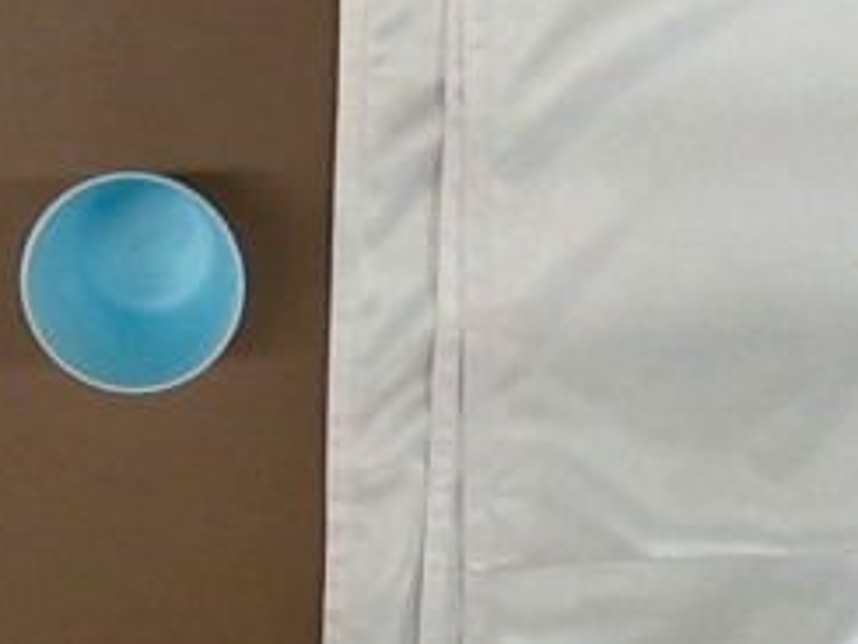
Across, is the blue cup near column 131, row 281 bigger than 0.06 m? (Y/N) Y
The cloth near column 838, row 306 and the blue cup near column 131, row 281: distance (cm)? The distance is about 28.6 cm.
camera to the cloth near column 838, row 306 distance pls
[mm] The depth is 547 mm.
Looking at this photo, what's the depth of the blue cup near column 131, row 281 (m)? The depth is 0.541 m.
